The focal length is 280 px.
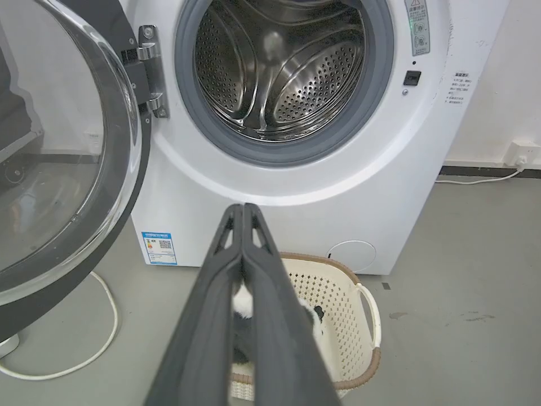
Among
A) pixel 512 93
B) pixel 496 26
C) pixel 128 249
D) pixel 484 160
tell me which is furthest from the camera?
pixel 484 160

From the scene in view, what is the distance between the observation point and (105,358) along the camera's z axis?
522 millimetres

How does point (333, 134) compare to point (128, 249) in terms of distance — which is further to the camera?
point (128, 249)

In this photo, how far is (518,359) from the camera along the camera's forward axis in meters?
0.581

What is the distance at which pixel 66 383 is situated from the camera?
0.481 meters

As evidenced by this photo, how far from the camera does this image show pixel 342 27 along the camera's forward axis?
0.718m

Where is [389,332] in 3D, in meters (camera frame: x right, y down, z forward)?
(0.258, 0.282, 0.619)

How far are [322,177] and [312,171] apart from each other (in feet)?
0.081

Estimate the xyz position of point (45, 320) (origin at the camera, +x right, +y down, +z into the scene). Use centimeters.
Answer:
(-49.9, 26.2, 57.2)

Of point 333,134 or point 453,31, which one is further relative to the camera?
point 333,134

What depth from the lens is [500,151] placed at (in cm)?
110.2

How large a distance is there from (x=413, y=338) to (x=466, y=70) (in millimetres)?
526

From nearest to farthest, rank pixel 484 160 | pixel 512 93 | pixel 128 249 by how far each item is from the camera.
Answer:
1. pixel 128 249
2. pixel 512 93
3. pixel 484 160

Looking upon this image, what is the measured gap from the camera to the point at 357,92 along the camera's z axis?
0.474 m

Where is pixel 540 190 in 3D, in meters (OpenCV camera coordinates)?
(1.057, -0.049, 1.101)

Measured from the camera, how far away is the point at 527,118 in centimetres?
102.1

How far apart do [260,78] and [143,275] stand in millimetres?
625

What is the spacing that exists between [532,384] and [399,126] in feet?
1.865

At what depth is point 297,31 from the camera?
2.377 feet

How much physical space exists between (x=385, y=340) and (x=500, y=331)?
0.890 ft

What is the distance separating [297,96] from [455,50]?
473mm

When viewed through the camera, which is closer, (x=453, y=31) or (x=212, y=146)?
(x=453, y=31)

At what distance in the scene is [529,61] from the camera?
2.953 ft
